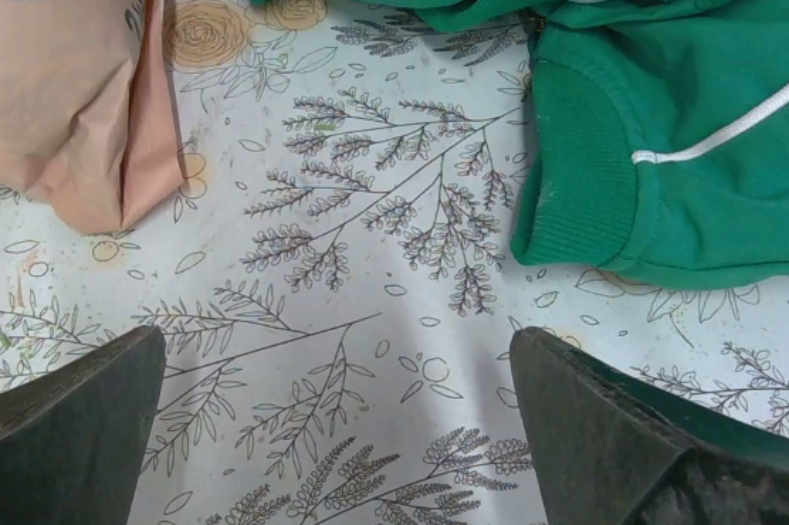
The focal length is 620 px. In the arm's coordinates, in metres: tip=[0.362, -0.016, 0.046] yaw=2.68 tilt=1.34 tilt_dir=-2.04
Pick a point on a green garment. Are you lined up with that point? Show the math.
Green garment: pixel (725, 102)
Spot straight below the gripper: (335, 390)
Error right in the picture ≈ 0.114 m
Error up in the picture ≈ 0.071 m
Picture right, in the arm's axes = (cos(yaw), sin(yaw)) = (cos(2.68), sin(2.68)) = (-0.895, 0.445)
Picture up, in the arm's axes = (-sin(yaw), cos(yaw)) = (-0.445, -0.895)
Move = error right * picture right + error up * picture up = 0.114 * (-0.895, 0.445) + 0.071 * (-0.445, -0.895) = (-0.134, -0.013) m
New position = tip + move = (0.362, -0.016) + (-0.134, -0.013) = (0.228, -0.029) m
Distance to move = sqrt((-0.134)^2 + (-0.013)^2) = 0.135 m
Lined up (within 0.02 m)? 0.135 >= 0.02, so no
